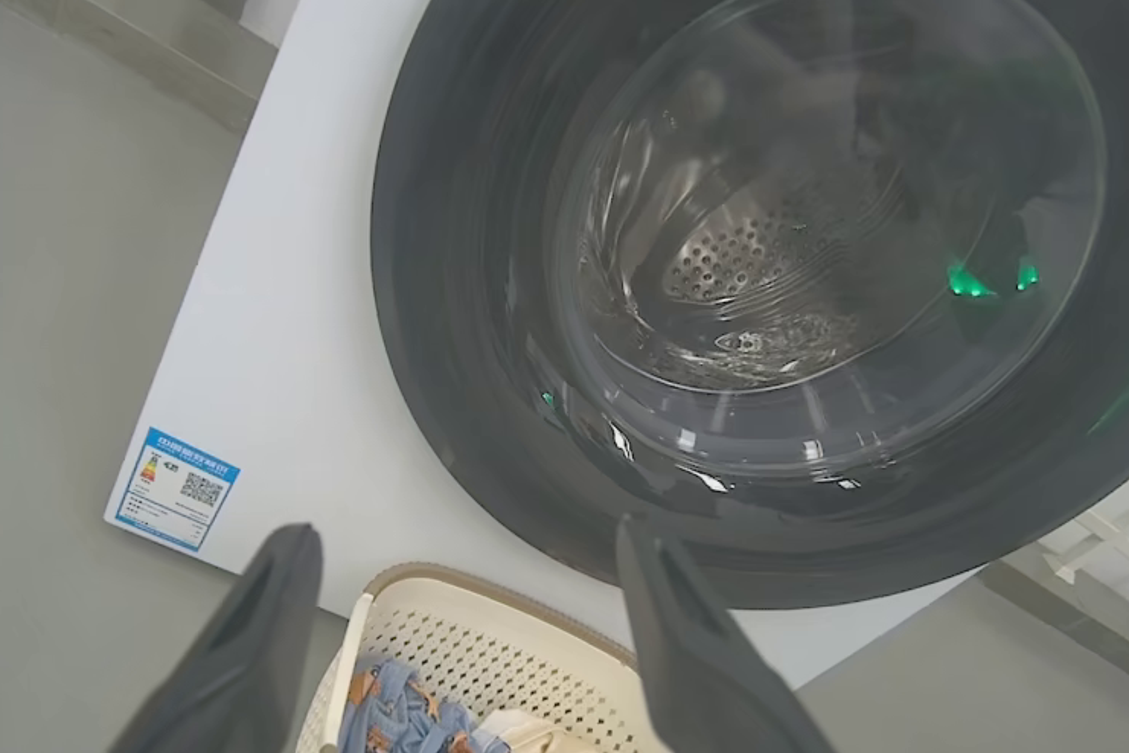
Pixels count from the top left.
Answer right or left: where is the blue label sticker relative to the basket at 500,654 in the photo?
left
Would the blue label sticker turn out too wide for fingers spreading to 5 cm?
yep
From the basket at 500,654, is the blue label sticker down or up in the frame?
up
